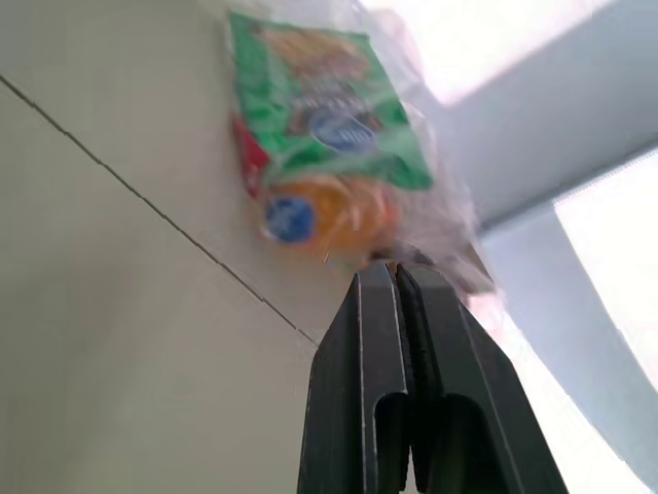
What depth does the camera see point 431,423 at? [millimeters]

60 millimeters

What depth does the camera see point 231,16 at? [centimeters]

33.8 centimeters

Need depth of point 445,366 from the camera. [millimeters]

60 millimeters

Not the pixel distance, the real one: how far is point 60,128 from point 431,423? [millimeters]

196 millimeters

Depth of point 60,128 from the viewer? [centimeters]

17.9 centimeters

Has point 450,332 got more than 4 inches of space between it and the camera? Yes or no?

No

